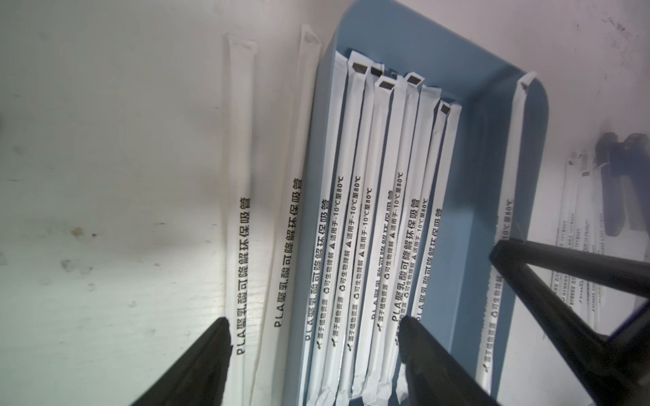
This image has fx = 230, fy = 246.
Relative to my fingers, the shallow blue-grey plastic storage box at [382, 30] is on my right.
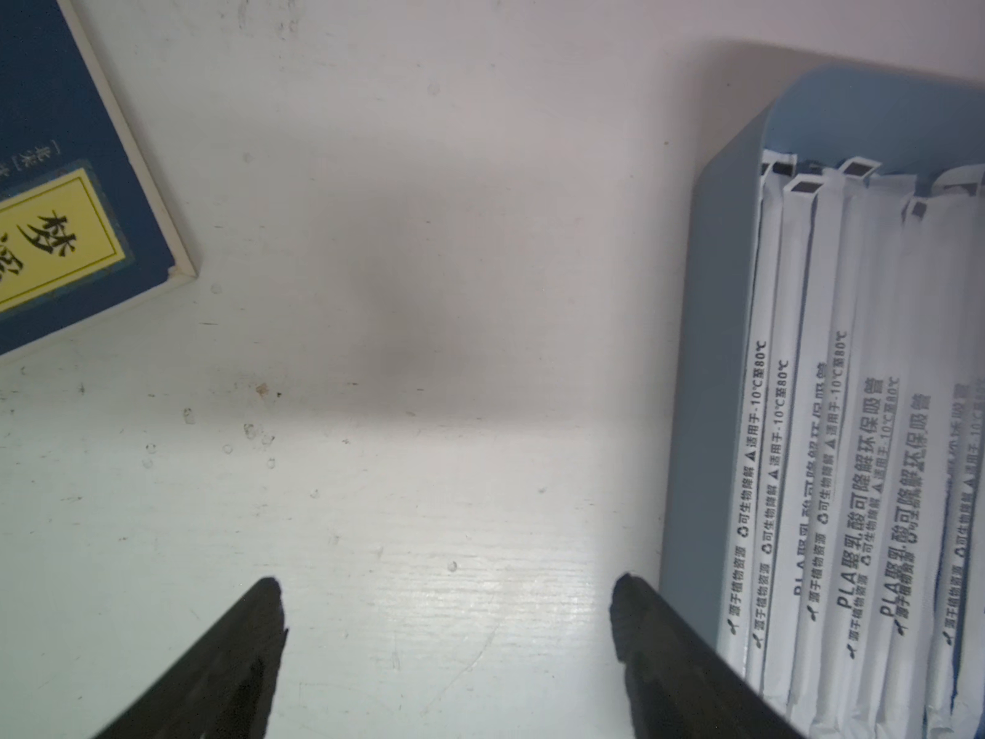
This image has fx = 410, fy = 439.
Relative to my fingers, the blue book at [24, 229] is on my left.
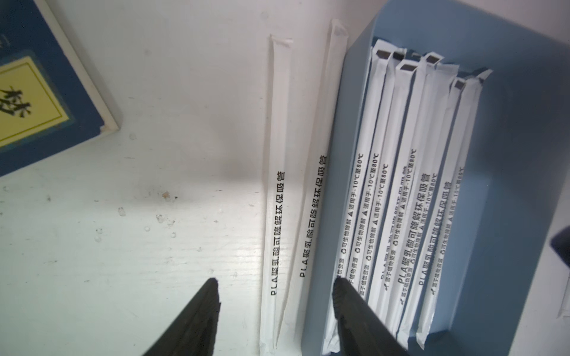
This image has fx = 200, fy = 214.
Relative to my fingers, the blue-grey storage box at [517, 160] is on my right.
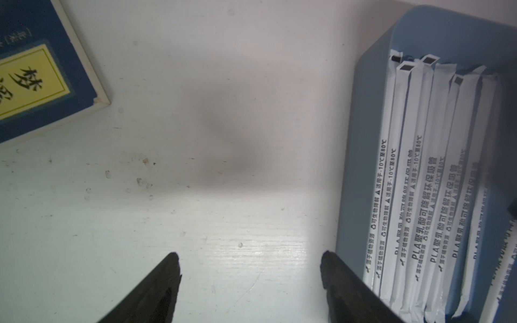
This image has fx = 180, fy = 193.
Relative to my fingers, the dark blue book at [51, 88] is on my left.
